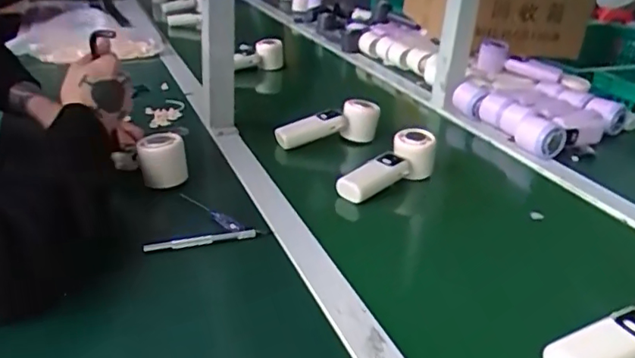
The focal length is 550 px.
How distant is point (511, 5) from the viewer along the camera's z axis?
117.0 cm

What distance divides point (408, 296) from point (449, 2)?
2.237 ft

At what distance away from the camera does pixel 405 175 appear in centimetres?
74.1

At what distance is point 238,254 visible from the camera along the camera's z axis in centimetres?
60.8

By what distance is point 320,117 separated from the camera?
854 mm

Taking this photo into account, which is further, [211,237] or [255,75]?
[255,75]

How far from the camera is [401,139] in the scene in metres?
0.769

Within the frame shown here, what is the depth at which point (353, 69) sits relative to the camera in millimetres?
1454

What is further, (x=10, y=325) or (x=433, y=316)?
(x=433, y=316)

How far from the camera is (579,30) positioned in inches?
49.46

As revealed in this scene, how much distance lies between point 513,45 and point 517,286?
552mm

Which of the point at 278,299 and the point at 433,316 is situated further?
the point at 433,316

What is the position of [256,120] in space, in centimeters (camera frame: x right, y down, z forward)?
(-9.8, -9.4, 88.6)

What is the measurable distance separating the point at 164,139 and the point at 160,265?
188 millimetres

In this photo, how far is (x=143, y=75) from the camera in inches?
43.45

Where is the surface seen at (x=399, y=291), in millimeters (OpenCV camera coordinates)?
(197, 269, 1324)

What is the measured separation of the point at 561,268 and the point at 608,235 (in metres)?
0.129

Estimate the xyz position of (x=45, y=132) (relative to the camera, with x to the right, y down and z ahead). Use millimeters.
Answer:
(-366, -63, 743)

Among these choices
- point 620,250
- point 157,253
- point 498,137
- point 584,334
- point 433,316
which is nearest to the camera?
point 584,334

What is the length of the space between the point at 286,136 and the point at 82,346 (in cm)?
44.9

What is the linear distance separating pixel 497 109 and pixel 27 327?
77.2cm

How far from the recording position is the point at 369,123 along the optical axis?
87.5 cm

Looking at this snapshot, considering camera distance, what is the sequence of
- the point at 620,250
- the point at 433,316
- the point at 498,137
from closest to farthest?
the point at 498,137, the point at 620,250, the point at 433,316
